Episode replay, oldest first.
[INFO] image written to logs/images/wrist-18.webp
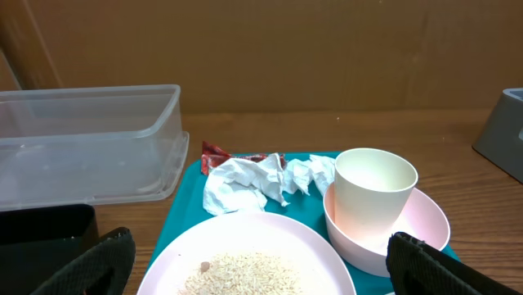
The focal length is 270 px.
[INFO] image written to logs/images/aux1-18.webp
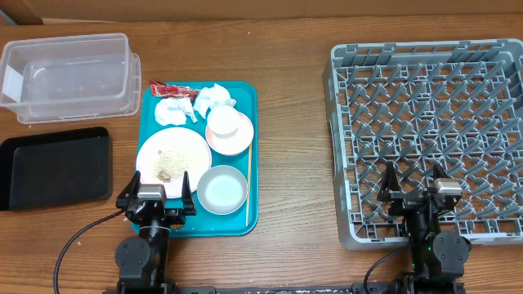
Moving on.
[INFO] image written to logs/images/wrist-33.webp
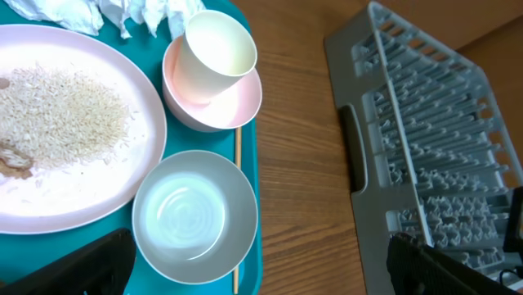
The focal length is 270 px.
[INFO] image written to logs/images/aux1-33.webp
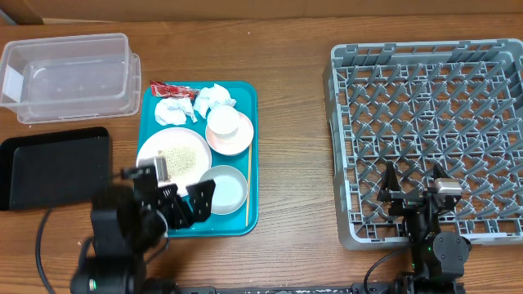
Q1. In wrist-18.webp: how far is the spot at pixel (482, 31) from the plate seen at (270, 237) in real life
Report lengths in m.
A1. 0.603

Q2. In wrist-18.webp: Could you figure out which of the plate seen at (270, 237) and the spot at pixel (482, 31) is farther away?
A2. spot at pixel (482, 31)

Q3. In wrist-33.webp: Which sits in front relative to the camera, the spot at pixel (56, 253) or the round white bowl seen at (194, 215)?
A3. spot at pixel (56, 253)

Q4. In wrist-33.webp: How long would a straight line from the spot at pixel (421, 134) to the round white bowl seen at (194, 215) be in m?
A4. 0.426

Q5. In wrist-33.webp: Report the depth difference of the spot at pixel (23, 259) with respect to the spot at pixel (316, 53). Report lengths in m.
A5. -0.293

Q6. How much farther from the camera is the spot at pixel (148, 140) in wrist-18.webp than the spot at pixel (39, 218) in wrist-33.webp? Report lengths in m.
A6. 0.099

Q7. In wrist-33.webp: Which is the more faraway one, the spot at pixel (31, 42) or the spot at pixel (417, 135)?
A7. spot at pixel (417, 135)

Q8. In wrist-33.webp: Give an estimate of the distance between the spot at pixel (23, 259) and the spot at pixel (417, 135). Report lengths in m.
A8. 0.549

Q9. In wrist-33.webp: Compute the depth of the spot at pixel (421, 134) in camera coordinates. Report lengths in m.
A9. 0.482

